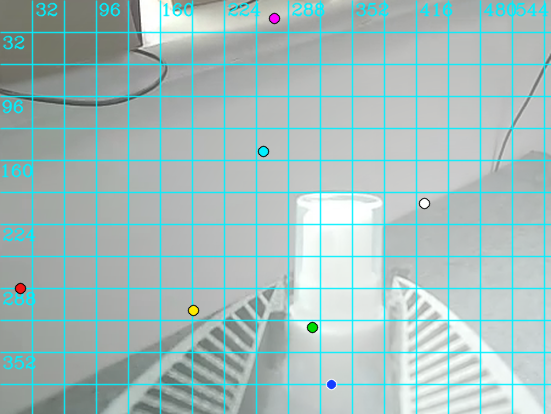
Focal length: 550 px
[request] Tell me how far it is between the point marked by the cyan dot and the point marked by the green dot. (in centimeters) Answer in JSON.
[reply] {"estimate_cm": 36.6}
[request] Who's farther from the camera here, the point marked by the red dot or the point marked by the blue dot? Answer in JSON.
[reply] {"estimate": "point marked by the red dot"}
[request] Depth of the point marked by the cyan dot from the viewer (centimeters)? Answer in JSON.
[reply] {"estimate_cm": 48.2}
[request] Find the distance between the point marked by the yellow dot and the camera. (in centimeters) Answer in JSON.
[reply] {"estimate_cm": 51.9}
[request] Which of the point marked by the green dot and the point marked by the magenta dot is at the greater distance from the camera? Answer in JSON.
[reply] {"estimate": "point marked by the magenta dot"}
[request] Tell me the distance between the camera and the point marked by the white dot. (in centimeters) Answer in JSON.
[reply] {"estimate_cm": 62.9}
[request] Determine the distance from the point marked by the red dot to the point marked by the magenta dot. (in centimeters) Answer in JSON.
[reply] {"estimate_cm": 27.5}
